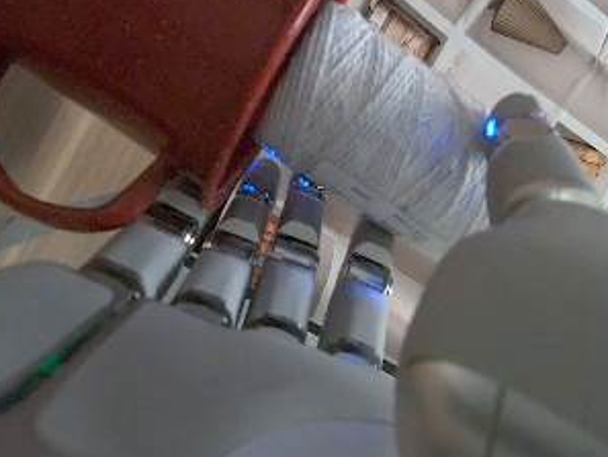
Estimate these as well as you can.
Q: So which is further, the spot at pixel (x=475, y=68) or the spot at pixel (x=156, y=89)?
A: the spot at pixel (x=475, y=68)
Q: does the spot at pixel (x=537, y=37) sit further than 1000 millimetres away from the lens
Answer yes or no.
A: no
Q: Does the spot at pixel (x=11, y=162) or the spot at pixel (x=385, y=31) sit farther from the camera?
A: the spot at pixel (x=385, y=31)
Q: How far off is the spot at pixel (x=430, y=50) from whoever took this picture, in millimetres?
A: 684 millimetres
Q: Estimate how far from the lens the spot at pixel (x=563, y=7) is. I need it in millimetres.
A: 657 millimetres
